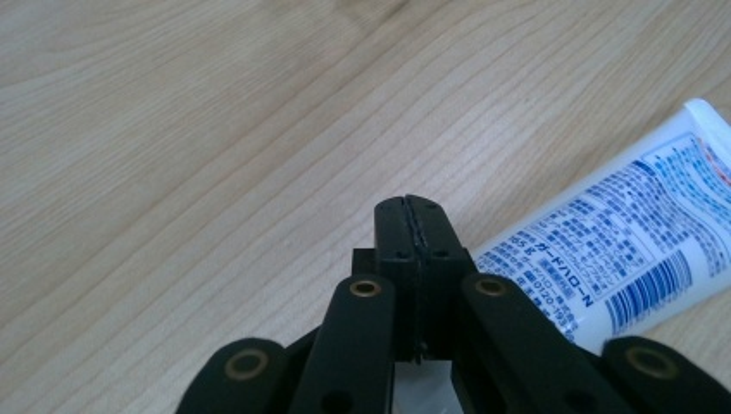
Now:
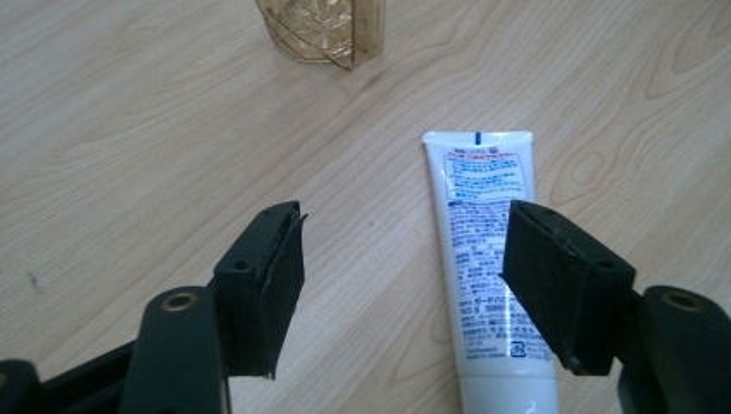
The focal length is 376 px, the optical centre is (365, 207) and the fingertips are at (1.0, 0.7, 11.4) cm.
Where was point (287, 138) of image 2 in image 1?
[277, 85]
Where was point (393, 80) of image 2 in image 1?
[426, 7]
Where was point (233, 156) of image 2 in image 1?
[201, 108]
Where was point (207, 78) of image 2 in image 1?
[167, 4]
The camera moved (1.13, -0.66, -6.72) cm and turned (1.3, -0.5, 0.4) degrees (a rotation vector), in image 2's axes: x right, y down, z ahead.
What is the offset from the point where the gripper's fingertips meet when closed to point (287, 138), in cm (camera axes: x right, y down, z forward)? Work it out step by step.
Match in image 1: (277, 85)
Lens distortion: small
With the camera's turn undone = (277, 85) rotated by (-1.3, 0.5, -0.4) degrees = (280, 95)
Shift in y = 95 - 138 = -43 px
Pixels from centre = 95 - 207 = -112 px
Depth = (focal length * move down - pixels from centre * move ahead) / shift = (376 * (-0.66) - (-112) * (-6.72)) / (-43) = (-248.16 - 752.64) / (-43) = -1000.8 / (-43) = 23.3 cm
Right of the camera = (x - centre x) * depth / focal length = (287 - 365) * 23.3 / 376 = -4.8 cm
Down from the camera = (y - centre y) * depth / focal length = (138 - 207) * 23.3 / 376 = -4.3 cm
Offset = (right, down, depth) - fingertips = (-4.8, -4.3, 23.3) - (1.0, 0.7, 11.4) = (-5.8, -5.0, 11.9) cm
Between the fingers? no
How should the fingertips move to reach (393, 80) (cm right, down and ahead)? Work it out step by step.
Match in image 1: (426, 7)
Lens distortion: small
With the camera's turn undone = (426, 7) rotated by (-1.3, 0.5, -0.4) degrees = (427, 17)
Shift in y = 17 - 80 = -63 px
Pixels from centre = 17 - 207 = -190 px
Depth = (focal length * move down - pixels from centre * move ahead) / shift = (376 * (-0.66) - (-190) * (-6.72)) / (-63) = (-248.16 - 1276.8) / (-63) = -1524.96 / (-63) = 24.2 cm
Right of the camera = (x - centre x) * depth / focal length = (393 - 365) * 24.2 / 376 = 1.8 cm
Down from the camera = (y - centre y) * depth / focal length = (80 - 207) * 24.2 / 376 = -8.2 cm
Offset = (right, down, depth) - fingertips = (1.8, -8.2, 24.2) - (1.0, 0.7, 11.4) = (0.8, -8.9, 12.8) cm
Between the fingers? no
